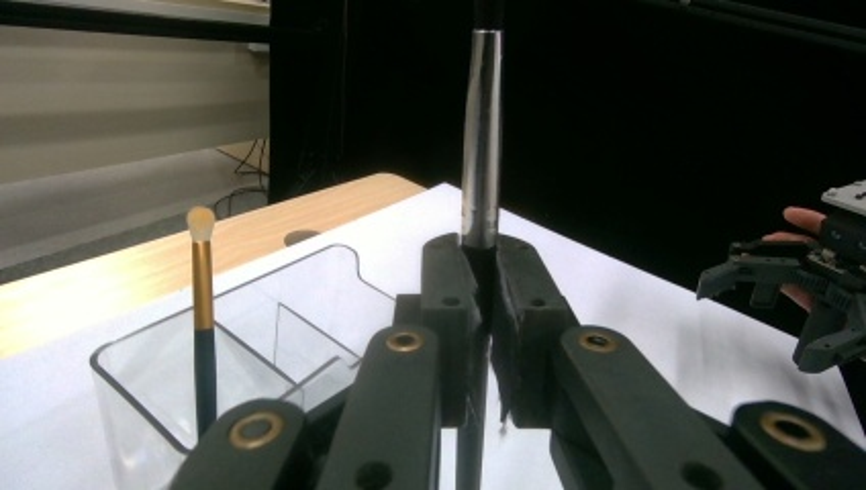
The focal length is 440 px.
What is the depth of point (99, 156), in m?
1.287
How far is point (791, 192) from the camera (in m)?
0.870
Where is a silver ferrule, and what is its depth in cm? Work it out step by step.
Position in the image: (483, 131)
Edges: (479, 248), (483, 31)
Size in pixels = sqrt((483 - 479)^2 + (248 - 31)^2) = 217 px
Real size ≈ 4.4 cm
Depth = focal length * real size / size in pixels = 440 * 4.4 / 217 = 8.9 cm
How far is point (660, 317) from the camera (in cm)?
45.8
